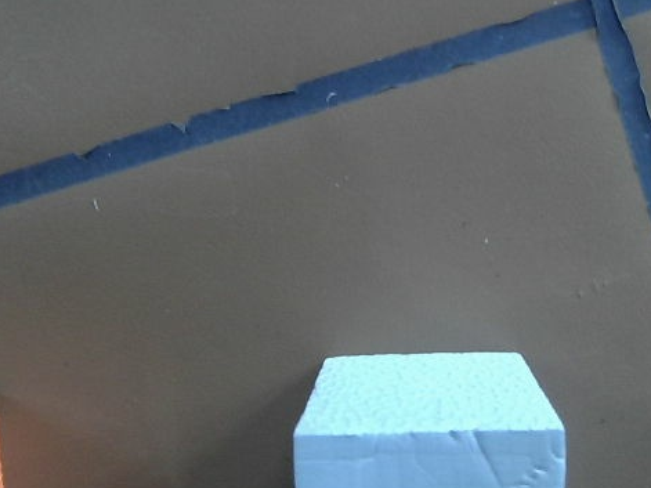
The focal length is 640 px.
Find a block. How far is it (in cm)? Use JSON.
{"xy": [429, 436], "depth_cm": 13.7}
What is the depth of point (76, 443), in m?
0.20
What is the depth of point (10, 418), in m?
0.20
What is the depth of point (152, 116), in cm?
19.5
